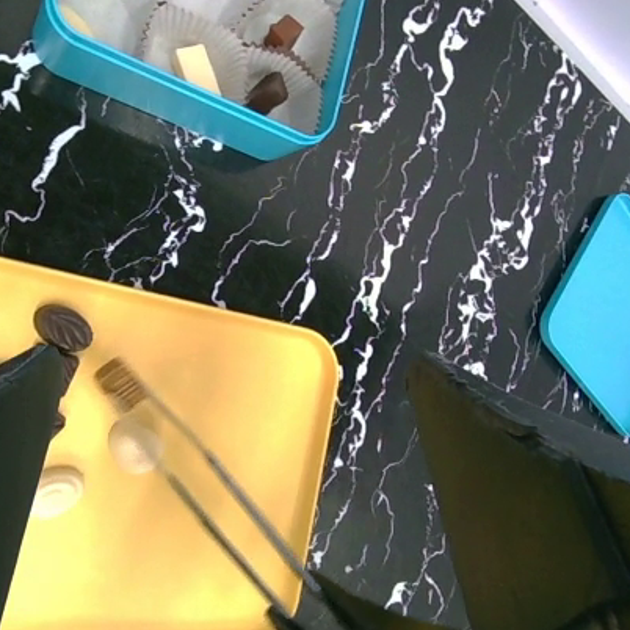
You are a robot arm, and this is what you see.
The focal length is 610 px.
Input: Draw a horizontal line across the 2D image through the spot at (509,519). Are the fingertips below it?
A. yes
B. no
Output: B
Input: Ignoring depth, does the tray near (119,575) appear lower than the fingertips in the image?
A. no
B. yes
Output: B
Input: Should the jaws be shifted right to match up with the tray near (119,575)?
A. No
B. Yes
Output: A
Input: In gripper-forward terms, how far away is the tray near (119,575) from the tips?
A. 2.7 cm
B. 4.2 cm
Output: A
